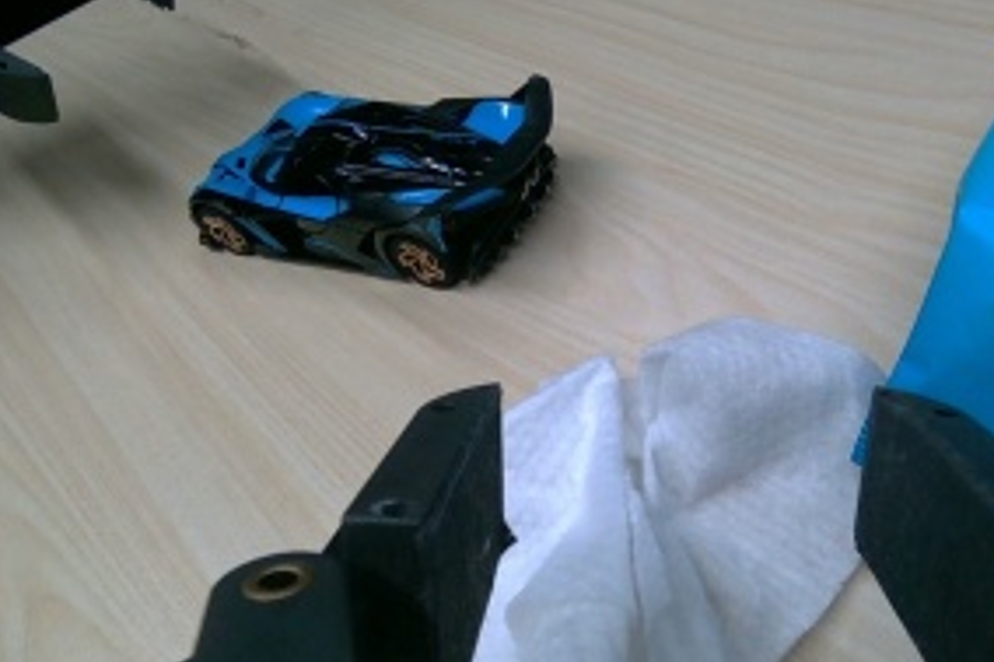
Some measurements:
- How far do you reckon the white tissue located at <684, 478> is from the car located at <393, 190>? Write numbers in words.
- Five inches
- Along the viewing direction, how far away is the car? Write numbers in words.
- Nine inches
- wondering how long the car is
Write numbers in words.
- Five inches
